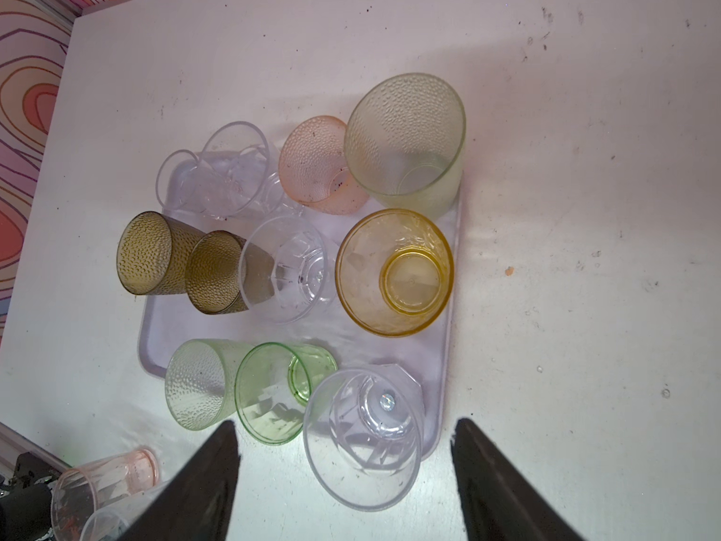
The separation between the fingertips and the tray near (174, 322) measures 38.1 centimetres.
